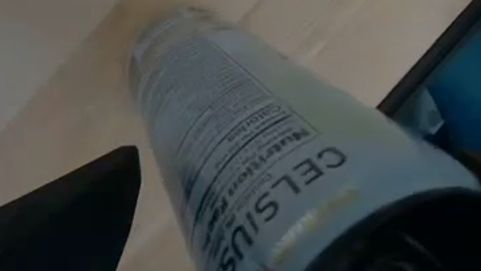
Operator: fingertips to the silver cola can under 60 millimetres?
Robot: yes
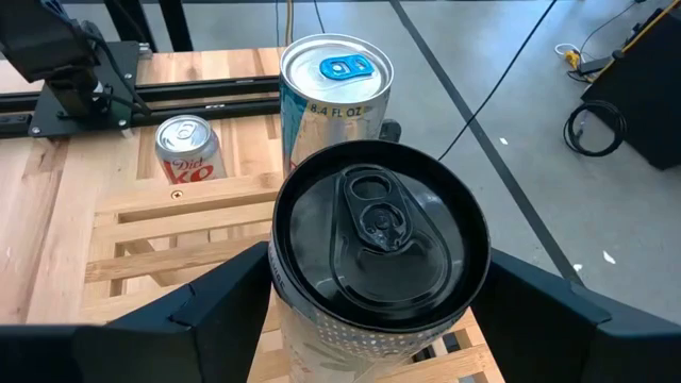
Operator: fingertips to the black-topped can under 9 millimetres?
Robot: no
